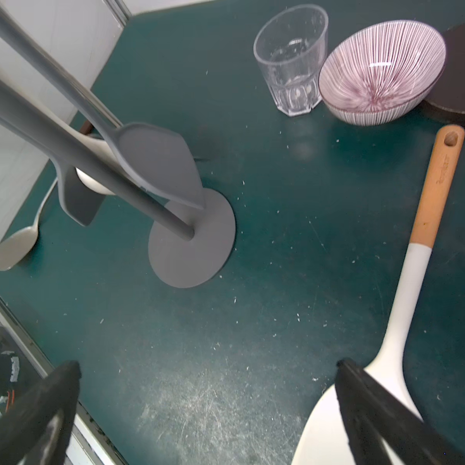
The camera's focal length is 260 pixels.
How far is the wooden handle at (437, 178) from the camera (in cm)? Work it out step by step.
True size ≈ 12.3 cm
Opposite edges: (420, 243), (453, 124)
Size in pixels = √((453 − 420)² + (243 − 124)²) = 123 px
Depth = focal length × true size / size in pixels = 260 × 12.3 / 123 = 26.0 cm
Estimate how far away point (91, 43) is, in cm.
67.2
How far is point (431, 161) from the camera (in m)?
0.263
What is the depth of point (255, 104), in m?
0.412
